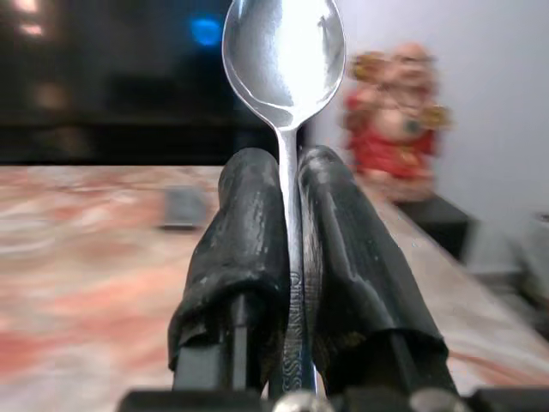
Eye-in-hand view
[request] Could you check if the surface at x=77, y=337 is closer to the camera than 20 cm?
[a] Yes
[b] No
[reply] b
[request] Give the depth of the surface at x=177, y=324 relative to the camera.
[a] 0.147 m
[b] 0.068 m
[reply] b
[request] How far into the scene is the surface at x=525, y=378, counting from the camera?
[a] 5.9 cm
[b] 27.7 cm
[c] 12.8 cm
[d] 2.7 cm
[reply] b
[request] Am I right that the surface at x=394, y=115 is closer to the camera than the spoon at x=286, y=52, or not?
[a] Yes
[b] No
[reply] b
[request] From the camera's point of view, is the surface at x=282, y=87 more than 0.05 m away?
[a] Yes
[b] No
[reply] a
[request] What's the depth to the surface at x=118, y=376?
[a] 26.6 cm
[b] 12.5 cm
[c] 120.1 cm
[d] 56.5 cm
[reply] a
